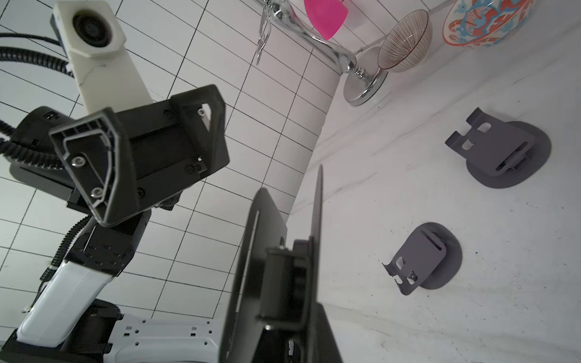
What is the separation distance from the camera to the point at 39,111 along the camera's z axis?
21.6cm

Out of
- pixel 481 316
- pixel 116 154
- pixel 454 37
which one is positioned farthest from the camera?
pixel 454 37

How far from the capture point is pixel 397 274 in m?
0.36

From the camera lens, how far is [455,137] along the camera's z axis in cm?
34.7

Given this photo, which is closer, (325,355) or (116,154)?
(325,355)

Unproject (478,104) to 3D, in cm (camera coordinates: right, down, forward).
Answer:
(28.2, -10.7, 35.8)

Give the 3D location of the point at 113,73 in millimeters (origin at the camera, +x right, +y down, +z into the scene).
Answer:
(-137, -79, 193)

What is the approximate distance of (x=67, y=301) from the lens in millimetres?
324

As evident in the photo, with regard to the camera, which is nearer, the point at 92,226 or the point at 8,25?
the point at 92,226

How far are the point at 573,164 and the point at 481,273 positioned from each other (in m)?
0.14

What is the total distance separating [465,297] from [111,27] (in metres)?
0.43

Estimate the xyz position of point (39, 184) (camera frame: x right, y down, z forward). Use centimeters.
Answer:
(-24.0, 0.3, 24.0)

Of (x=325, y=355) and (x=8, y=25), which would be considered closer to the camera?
(x=325, y=355)

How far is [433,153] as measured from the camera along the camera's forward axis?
397 mm

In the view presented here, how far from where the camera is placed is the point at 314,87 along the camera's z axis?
84.6 centimetres

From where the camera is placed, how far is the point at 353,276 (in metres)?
0.46

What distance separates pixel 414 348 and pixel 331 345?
33.6 cm

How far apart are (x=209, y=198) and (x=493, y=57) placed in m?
0.70

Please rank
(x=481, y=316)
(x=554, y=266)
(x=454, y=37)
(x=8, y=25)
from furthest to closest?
(x=8, y=25) > (x=454, y=37) > (x=481, y=316) > (x=554, y=266)

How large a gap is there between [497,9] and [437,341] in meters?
0.46

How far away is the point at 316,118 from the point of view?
858mm

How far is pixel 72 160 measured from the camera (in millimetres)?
156

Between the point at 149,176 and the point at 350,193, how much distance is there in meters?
0.44
